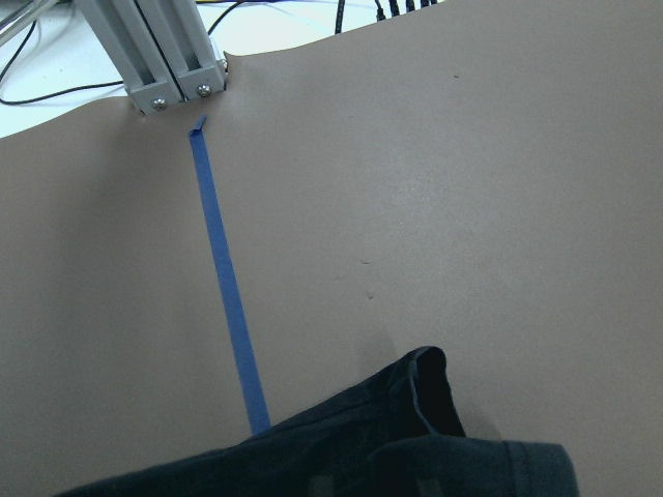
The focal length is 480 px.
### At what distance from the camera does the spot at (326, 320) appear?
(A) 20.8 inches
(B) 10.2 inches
B

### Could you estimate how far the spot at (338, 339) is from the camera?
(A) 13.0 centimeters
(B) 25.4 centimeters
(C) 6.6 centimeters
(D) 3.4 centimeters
B

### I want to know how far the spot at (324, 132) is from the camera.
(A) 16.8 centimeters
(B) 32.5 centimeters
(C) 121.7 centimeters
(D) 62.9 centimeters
B

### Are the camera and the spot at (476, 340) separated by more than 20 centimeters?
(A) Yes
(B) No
A

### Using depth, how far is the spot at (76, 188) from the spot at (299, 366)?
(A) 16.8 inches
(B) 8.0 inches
B

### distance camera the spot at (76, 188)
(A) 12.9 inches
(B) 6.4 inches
A

